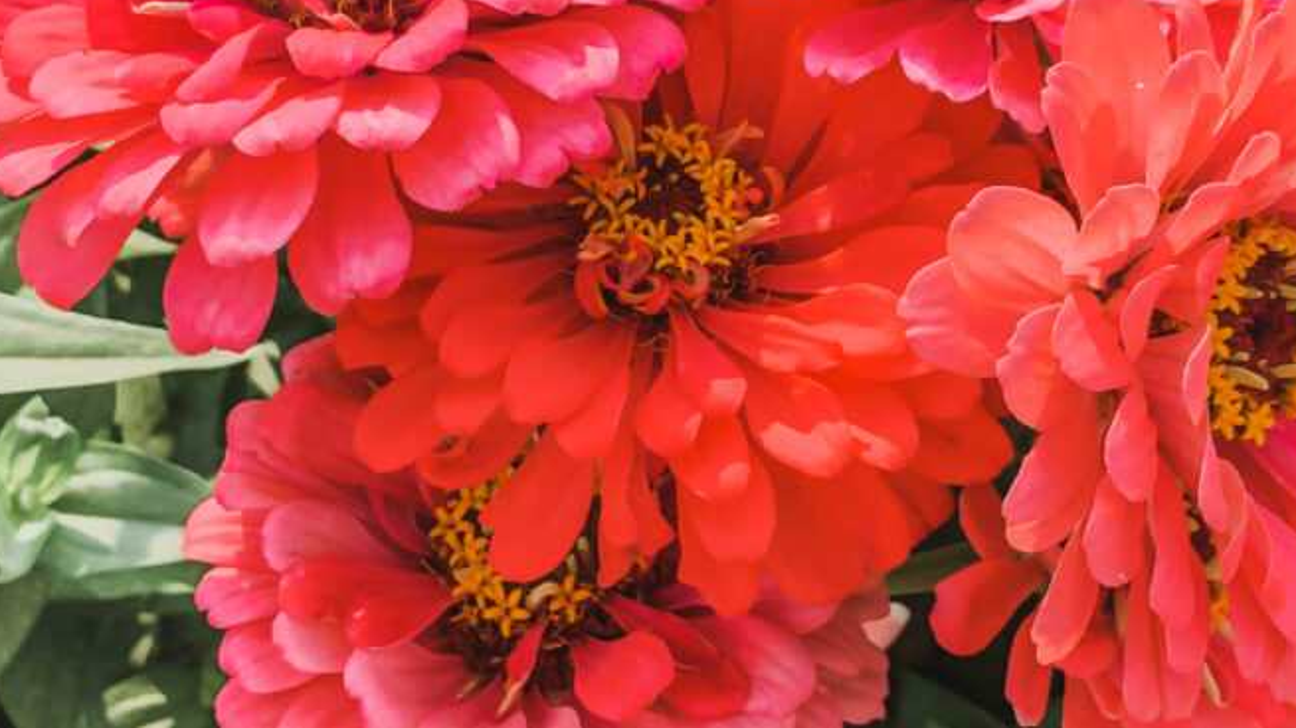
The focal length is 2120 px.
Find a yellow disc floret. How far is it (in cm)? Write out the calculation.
Pixel: (1269, 327)
Endpoints: (1247, 442), (1289, 226)
Span in pixels = √((1289 − 1247)² + (442 − 226)²) = 220 px
Actual span ≈ 2.6 cm
Depth = focal length × actual span ÷ span in pixels = 2120 × 2.6 ÷ 220 = 25.1 cm
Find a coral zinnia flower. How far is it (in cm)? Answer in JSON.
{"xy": [323, 34], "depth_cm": 23.1}
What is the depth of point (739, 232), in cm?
25.4
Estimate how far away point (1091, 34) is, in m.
0.225
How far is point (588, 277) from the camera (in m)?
0.250
